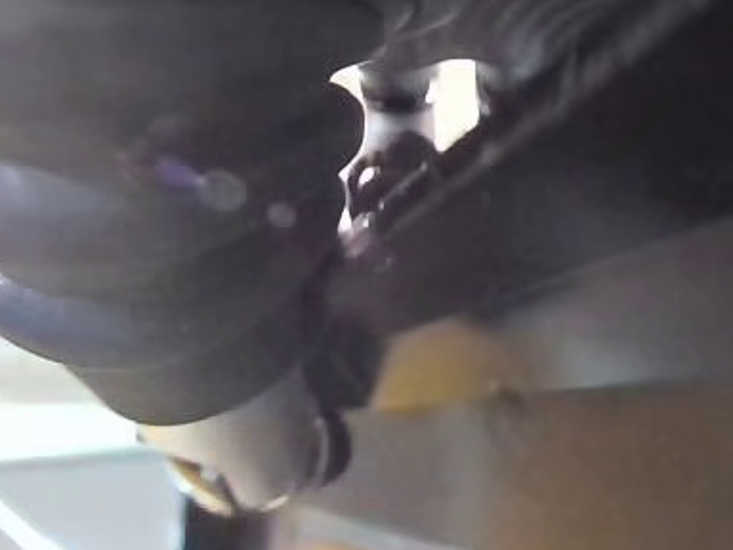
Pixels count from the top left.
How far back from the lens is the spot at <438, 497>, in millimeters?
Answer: about 85 millimeters
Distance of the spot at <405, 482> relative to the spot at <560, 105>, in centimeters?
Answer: about 6.2 centimeters
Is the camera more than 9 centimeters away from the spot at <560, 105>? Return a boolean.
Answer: false
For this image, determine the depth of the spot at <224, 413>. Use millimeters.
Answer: about 94 millimeters
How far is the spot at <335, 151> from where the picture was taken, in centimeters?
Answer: about 6.5 centimeters
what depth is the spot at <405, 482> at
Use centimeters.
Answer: about 9.2 centimeters
